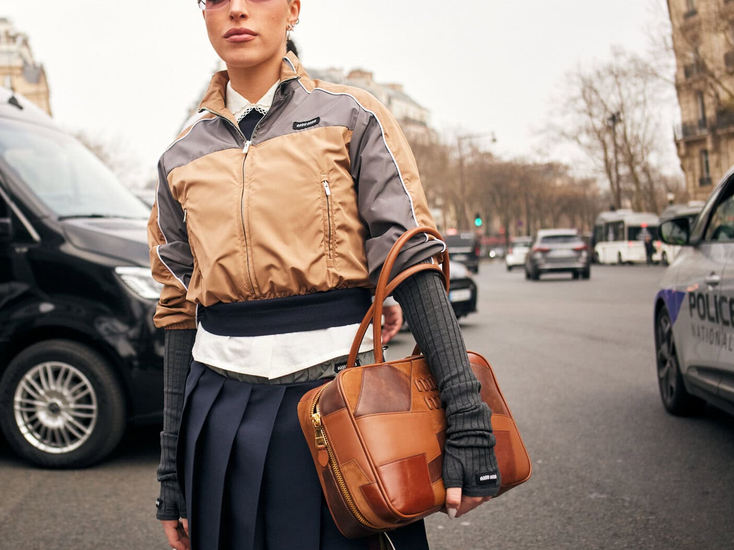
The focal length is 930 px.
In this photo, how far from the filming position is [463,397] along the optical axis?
1729 millimetres

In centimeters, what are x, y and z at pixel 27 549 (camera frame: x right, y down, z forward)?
(-150, 121, 405)

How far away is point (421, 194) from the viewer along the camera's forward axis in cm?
186

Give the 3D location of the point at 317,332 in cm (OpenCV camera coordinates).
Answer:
(-10, 11, 183)

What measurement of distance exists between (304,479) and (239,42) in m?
0.91

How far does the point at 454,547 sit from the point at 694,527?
1064 millimetres

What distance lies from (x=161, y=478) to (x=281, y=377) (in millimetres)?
436

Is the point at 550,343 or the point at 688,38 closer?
the point at 550,343

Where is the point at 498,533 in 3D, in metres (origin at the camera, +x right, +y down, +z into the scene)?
(0.59, 1.16, 4.24)

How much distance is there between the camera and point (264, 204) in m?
1.80

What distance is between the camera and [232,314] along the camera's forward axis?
188 cm

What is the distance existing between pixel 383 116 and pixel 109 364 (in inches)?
154

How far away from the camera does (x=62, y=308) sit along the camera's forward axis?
5.36 metres

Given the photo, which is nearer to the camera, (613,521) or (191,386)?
(191,386)

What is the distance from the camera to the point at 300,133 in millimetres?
1845

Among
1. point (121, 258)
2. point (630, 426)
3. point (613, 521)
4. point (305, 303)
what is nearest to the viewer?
point (305, 303)

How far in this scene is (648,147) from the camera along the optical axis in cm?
6061

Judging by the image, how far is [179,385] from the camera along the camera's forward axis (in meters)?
2.09

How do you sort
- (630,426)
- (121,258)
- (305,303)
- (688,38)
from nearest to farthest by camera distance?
(305,303) < (121,258) < (630,426) < (688,38)

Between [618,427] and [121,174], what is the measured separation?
5859 centimetres

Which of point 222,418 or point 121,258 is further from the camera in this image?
point 121,258

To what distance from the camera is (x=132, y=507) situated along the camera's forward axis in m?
4.67

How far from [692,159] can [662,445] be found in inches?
2283
